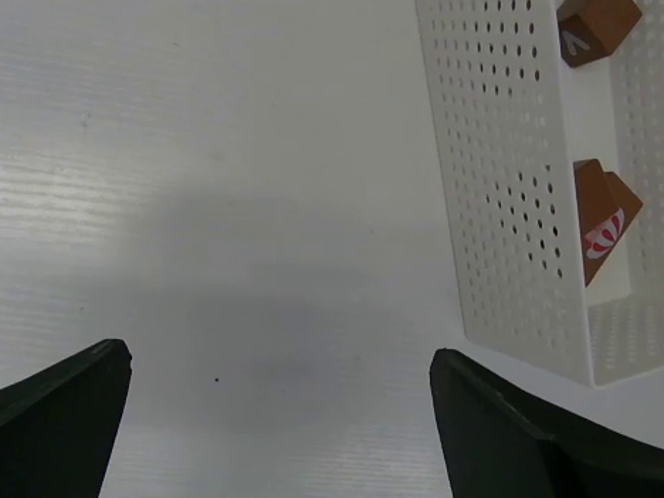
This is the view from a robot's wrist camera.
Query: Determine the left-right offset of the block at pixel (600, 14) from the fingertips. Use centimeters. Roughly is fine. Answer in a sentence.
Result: The arm's lateral step to align the jaws with the block at pixel (600, 14) is 16 cm right.
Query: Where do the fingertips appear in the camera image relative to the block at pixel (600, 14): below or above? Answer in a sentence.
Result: In the camera image, the fingertips are below the block at pixel (600, 14).
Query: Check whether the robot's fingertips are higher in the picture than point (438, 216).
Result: No.
